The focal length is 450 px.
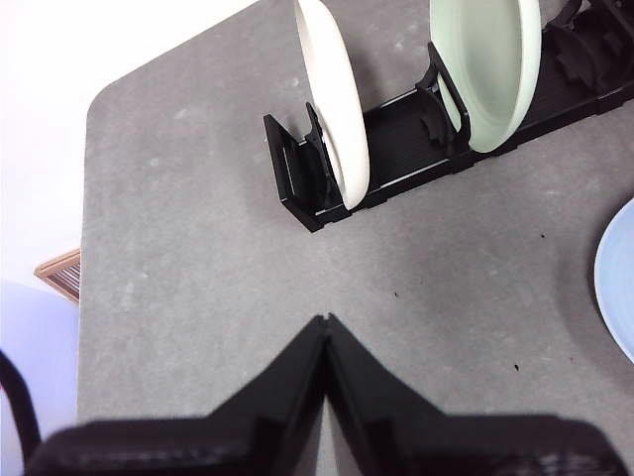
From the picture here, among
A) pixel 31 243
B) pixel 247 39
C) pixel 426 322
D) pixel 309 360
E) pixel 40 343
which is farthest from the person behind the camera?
pixel 40 343

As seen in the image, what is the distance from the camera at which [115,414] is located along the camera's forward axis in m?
0.526

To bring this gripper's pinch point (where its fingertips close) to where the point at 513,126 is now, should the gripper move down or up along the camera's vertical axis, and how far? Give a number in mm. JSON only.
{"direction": "up", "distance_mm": 123}

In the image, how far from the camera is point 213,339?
0.514m

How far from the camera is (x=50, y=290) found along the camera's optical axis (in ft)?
4.185

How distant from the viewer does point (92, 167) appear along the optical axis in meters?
0.717

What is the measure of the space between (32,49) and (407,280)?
0.686m

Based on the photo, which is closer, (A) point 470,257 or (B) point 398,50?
(A) point 470,257

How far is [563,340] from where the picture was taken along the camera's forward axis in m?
0.386

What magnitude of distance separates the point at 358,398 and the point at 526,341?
1.182ft

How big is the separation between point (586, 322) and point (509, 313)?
0.199ft

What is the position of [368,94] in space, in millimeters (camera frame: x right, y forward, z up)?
(55, 570, 182)

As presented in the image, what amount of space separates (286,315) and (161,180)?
0.297 m

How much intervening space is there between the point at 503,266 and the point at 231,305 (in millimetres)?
298

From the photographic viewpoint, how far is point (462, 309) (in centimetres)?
42.5

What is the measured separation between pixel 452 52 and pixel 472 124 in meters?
0.085

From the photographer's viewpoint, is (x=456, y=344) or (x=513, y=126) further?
(x=456, y=344)

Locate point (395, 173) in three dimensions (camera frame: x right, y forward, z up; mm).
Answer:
(79, 501, 73)

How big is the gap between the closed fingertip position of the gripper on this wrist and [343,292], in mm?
355

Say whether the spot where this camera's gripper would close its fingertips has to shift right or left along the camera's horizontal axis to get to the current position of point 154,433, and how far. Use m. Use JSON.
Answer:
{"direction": "left", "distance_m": 0.022}

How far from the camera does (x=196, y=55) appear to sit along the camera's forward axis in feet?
2.394

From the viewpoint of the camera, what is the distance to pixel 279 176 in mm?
464

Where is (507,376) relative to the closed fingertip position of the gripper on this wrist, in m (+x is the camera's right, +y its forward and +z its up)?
(0.157, 0.267, -0.089)

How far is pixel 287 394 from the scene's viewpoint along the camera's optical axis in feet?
0.281

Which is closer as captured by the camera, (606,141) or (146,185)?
(606,141)

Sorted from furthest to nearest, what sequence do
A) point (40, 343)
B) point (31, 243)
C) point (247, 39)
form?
point (40, 343) > point (31, 243) > point (247, 39)

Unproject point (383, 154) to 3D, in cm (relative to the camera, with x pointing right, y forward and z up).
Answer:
(6.9, 52.1, 9.8)
